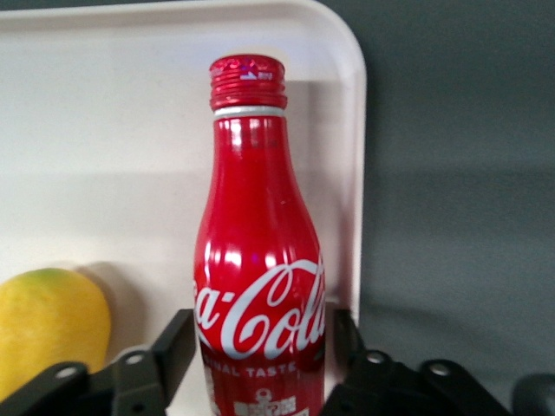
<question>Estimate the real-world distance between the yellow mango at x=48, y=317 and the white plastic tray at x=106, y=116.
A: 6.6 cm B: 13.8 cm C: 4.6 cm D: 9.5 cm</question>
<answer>D</answer>
